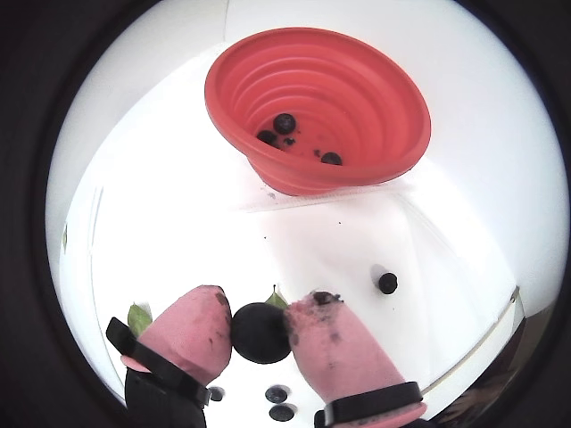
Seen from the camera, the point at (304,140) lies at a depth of 211 mm.
